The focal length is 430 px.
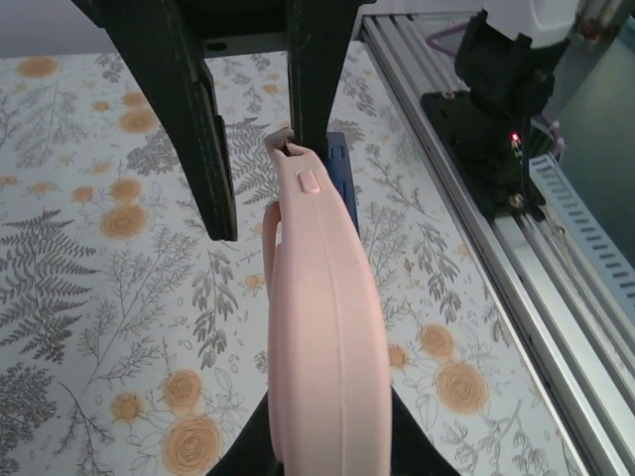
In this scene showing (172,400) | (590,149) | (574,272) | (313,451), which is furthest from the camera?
(590,149)

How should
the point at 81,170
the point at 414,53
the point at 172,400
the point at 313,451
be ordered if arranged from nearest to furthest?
the point at 313,451
the point at 172,400
the point at 81,170
the point at 414,53

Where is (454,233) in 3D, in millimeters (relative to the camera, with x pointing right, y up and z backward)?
(136, 4, -425)

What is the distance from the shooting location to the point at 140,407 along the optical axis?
12.11 inches

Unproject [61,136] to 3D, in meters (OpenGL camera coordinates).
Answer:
(-0.279, 0.110, -0.465)

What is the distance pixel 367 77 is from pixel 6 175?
432 mm

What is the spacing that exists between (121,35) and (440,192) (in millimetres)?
390

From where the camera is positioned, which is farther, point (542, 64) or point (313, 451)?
point (542, 64)

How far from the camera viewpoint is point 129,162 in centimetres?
45.0

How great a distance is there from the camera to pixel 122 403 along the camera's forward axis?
0.308 meters

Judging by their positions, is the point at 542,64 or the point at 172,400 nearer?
the point at 172,400

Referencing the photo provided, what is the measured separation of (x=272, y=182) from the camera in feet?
1.465

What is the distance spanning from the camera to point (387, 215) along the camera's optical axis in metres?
0.431

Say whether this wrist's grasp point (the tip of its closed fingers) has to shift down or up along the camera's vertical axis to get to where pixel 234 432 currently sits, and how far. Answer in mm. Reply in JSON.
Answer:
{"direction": "down", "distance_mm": 103}

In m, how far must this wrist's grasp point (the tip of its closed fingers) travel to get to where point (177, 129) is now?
0.084

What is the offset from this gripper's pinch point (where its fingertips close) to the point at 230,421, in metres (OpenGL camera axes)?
(-0.065, -0.097, -0.211)

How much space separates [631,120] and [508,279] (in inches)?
13.46

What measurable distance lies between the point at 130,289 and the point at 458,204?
32.7cm

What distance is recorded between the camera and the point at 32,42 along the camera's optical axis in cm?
56.6

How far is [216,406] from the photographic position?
312 millimetres

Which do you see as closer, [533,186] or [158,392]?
[158,392]

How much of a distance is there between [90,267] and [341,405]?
1.211 feet

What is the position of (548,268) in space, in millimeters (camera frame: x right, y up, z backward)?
(221, -29, -407)

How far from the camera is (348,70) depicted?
22.84 inches

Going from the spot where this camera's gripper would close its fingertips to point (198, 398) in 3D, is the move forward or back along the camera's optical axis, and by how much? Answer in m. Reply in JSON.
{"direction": "forward", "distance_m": 0.219}

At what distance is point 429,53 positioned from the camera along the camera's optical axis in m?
0.617

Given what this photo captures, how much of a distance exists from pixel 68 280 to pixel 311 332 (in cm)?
36.5
